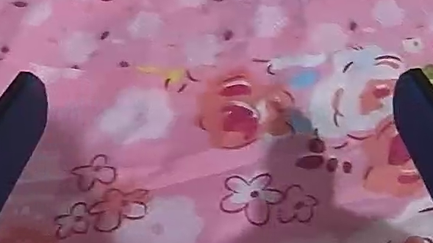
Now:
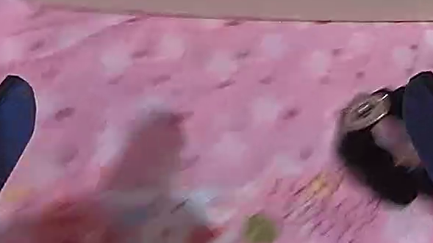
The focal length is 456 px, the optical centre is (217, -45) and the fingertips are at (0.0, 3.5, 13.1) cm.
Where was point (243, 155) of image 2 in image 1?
[402, 16]
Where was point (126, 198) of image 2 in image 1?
[295, 63]
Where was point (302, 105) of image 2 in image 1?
out of view
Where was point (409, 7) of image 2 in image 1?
out of view
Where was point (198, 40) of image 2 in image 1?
out of view
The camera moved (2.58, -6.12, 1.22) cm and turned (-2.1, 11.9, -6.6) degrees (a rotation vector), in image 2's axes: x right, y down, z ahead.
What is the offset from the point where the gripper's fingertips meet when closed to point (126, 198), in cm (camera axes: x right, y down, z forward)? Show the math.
Match in image 1: (295, 63)
Lens distortion: too large to triangulate
Depth: about 16.1 cm
Right of the camera: about -3.6 cm
Down from the camera: about 9.7 cm
From the fingertips = (right, down, depth) - fingertips = (-3.6, 9.7, 16.1) - (0.0, 3.5, 13.1) = (-3.6, 6.2, 3.0) cm
If I closed now, would that point be between the fingertips? no
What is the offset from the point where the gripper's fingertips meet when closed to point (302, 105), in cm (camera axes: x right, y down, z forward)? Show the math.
Match in image 1: out of view, so can't triangulate
Depth: about 20.9 cm
Right of the camera: about 4.1 cm
Down from the camera: about 7.3 cm
From the fingertips = (right, down, depth) - fingertips = (4.1, 7.3, 20.9) - (0.0, 3.5, 13.1) = (4.1, 3.8, 7.8) cm
If I closed now, would that point be between the fingertips? no
